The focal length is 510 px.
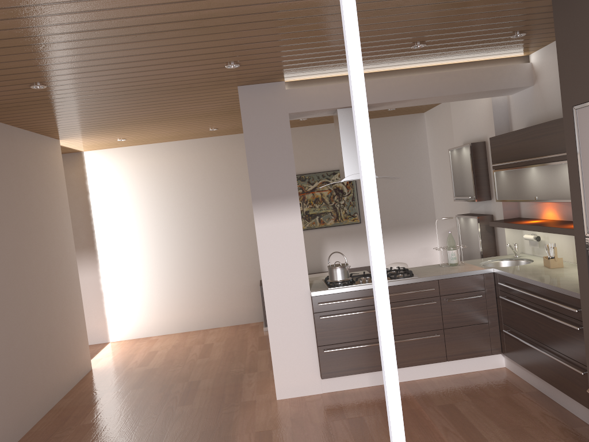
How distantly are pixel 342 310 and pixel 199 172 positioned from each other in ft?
12.0

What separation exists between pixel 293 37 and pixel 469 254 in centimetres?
340

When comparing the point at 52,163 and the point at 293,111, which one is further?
the point at 52,163

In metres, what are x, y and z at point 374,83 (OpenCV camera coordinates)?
(0.68, -1.18, 4.35)

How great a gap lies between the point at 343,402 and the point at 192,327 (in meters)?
3.59

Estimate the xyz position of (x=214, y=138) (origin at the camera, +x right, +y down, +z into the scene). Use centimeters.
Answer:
(-112, -116, 719)

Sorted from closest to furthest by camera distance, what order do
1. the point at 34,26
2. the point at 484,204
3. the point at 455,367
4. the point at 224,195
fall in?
the point at 34,26, the point at 455,367, the point at 484,204, the point at 224,195

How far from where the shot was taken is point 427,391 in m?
4.20

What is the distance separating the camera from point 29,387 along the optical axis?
14.8 ft

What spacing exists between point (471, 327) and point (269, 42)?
2911mm

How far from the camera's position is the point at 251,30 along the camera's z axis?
293 cm

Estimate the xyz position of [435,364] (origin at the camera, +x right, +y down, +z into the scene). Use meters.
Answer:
(1.24, 1.26, 4.48)

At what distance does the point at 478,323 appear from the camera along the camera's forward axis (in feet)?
14.5

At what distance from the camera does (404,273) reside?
4632 millimetres

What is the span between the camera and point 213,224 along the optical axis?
724 centimetres

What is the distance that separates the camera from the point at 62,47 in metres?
2.83

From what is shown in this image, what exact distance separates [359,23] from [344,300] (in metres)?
2.25

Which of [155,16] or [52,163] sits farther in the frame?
[52,163]

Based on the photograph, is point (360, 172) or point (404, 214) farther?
point (404, 214)

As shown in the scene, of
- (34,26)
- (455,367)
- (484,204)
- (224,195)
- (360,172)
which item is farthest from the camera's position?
(224,195)

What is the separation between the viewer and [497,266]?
4806mm

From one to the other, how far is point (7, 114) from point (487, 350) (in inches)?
179

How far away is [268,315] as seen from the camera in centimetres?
437
